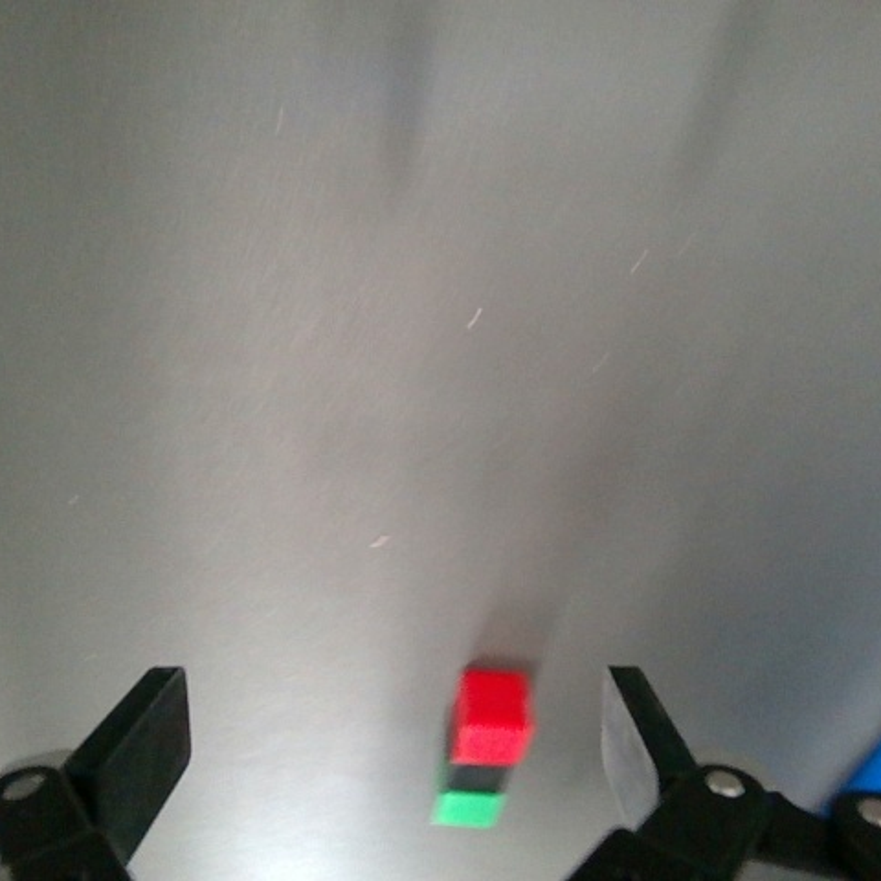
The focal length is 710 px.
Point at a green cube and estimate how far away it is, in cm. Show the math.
Position in the image: (457, 808)
Opposite edges: (435, 809), (501, 809)
Span in pixels = 501 − 435 = 66 px
Physical span ≈ 4.1 cm
Distance from the camera = focal length × physical span ÷ span in pixels = 710 × 4.1 ÷ 66 = 44.1 cm
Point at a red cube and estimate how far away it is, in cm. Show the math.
Position in the image: (490, 714)
Opposite edges: (490, 764), (495, 670)
Span in pixels = √((495 − 490)² + (764 − 670)²) = 94 px
Physical span ≈ 4.9 cm
Distance from the camera = focal length × physical span ÷ span in pixels = 710 × 4.9 ÷ 94 = 37.0 cm
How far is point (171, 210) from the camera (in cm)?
24.2
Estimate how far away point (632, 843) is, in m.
0.086
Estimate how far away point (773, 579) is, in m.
0.351
